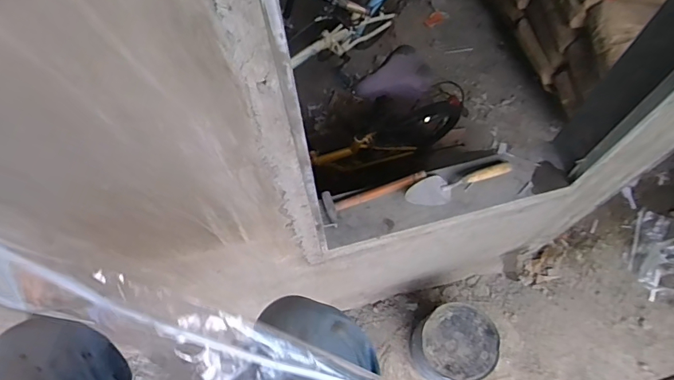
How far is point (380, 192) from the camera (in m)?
1.161
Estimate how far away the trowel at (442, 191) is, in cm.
117.6
